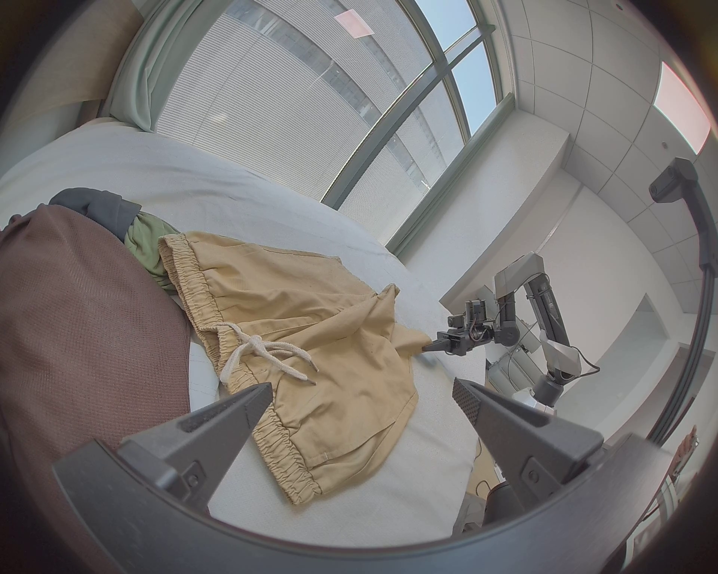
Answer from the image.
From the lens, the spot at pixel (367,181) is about 1.52 m away.
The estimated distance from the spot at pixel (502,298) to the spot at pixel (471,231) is 1.78 m.
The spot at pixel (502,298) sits 0.43 m from the camera.
